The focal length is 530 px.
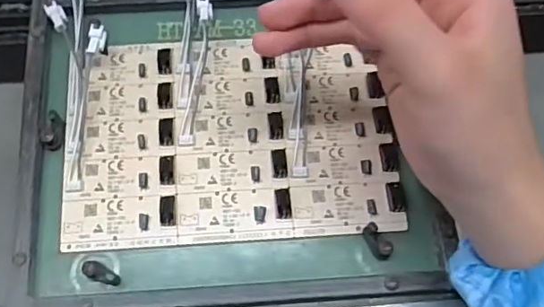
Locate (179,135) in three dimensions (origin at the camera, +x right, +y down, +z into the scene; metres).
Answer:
(-0.056, -0.011, 0.317)

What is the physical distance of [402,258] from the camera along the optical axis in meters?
0.300

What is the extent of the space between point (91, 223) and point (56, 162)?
4.5 centimetres

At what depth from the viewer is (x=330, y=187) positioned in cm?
31.4

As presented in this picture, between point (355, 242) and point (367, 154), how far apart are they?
0.054 m

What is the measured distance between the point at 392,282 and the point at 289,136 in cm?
10.0

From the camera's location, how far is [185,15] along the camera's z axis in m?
0.339

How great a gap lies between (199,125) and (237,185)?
0.145ft

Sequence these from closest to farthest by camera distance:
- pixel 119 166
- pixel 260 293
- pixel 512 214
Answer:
pixel 512 214 < pixel 260 293 < pixel 119 166

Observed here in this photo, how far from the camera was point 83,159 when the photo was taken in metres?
0.307

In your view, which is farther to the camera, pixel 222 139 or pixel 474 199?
pixel 222 139

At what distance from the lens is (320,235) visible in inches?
11.98

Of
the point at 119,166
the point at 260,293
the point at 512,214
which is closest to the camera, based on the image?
the point at 512,214

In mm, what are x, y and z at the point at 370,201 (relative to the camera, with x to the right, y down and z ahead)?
(57, 28, 312)

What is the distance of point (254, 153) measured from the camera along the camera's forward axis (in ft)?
1.040

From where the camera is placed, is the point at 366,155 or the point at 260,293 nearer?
the point at 260,293

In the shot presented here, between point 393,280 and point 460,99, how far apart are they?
0.123 m

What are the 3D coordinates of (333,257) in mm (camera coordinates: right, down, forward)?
(35, 58, 301)

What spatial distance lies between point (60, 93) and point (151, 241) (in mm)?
109

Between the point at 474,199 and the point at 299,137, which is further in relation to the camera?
the point at 299,137

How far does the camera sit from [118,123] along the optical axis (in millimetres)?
318

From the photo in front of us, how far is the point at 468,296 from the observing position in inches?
9.27

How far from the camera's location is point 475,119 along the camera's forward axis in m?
0.205
